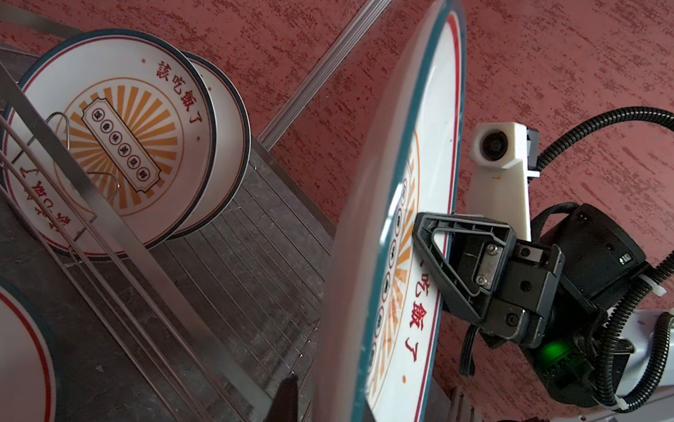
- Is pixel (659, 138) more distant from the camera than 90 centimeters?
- No
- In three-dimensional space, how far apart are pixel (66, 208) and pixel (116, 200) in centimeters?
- Approx. 4.3 centimeters
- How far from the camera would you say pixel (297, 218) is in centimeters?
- Approx. 72.3 centimeters
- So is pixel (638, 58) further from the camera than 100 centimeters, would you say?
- No
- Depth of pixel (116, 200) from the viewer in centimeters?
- Approx. 26.9 centimeters
